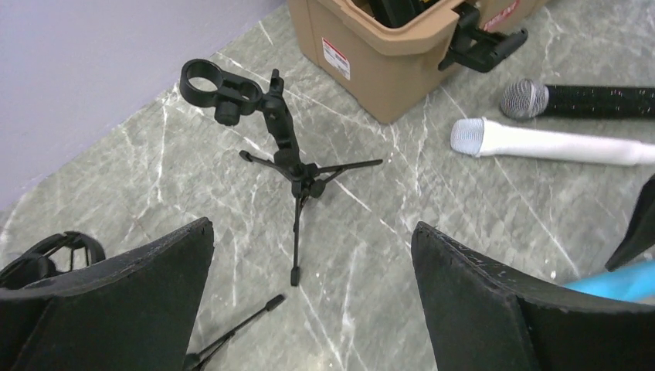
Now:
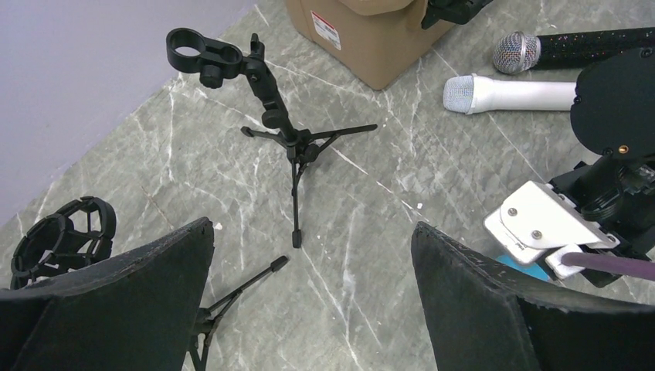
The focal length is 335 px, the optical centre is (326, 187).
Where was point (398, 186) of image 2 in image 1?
[402, 226]
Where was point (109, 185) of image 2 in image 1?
[89, 202]
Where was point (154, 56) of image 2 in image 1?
[152, 66]
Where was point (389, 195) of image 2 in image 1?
[393, 236]
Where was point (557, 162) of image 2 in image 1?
[560, 212]
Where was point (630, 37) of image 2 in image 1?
[632, 95]
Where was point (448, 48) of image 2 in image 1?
[455, 86]
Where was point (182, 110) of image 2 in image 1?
[176, 126]
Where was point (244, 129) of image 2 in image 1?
[243, 153]
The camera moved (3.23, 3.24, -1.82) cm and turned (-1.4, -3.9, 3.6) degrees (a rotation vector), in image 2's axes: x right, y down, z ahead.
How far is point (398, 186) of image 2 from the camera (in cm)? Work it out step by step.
Match in image 1: (402, 226)
Lens distortion: small
Without the rotation = (402, 226) rotated by (1.4, 3.9, -3.6) degrees = (428, 213)
Shift in x = 428 - 398 = 30 px
Pixels from centre = 428 - 326 = 102 px
Depth = (focal length * move right - pixels from centre * move ahead) / shift = (335 * 3.23 - 102 * (-1.82)) / 30 = (1082.05 - (-185.64)) / 30 = 1267.69 / 30 = 42.3 cm
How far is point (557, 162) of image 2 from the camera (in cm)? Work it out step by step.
Match in image 1: (560, 212)
Lens distortion: small
Without the rotation = (560, 212) rotated by (1.4, 3.9, -3.6) degrees = (596, 189)
Shift in x = 596 - 557 = 39 px
Pixels from centre = 596 - 326 = 270 px
Depth = (focal length * move right - pixels from centre * move ahead) / shift = (335 * 3.23 - 270 * (-1.82)) / 39 = (1082.05 - (-491.4)) / 39 = 1573.45 / 39 = 40.3 cm
